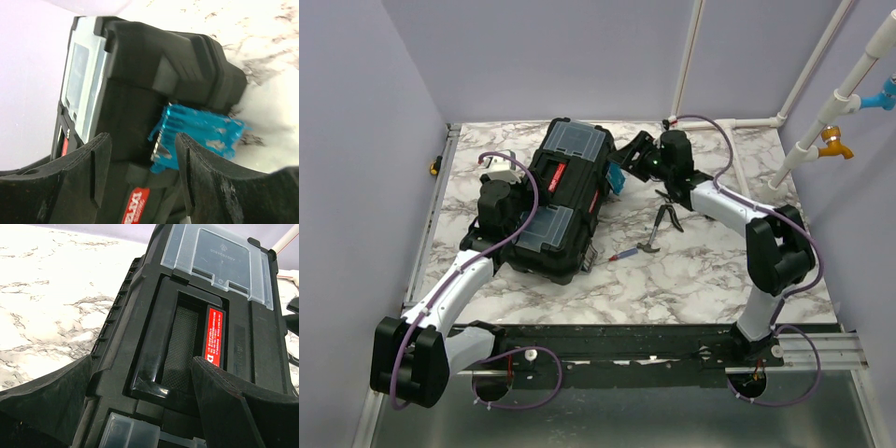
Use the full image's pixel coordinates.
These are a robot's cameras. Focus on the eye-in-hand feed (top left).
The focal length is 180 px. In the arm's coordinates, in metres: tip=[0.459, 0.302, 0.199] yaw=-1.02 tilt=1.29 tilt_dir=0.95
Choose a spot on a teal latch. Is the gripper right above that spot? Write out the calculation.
Teal latch: at (201, 130)
Spot straight below the gripper: (249, 142)
Gap right in the picture ~ 0.010 m, after correcting for the viewing angle (in raw pixels, the point is left of the landing spot)
Gap up in the picture ~ 0.008 m
Picture right, in the arm's axes = (cos(yaw), sin(yaw)) = (cos(-1.02), sin(-1.02)) = (0.523, -0.852)
Picture up, in the arm's axes = (-sin(yaw), cos(yaw)) = (0.852, 0.523)
Move = gap right * picture right + gap up * picture up = 0.010 * (0.523, -0.852) + 0.008 * (0.852, 0.523) = (0.012, -0.004) m
New position = tip + move = (0.459, 0.302) + (0.012, -0.004) = (0.471, 0.298) m
Length of the move = sqrt(0.012**2 + (-0.004)**2) = 0.013 m
Lined up (within 0.02 m)? 0.013 < 0.02, so yes
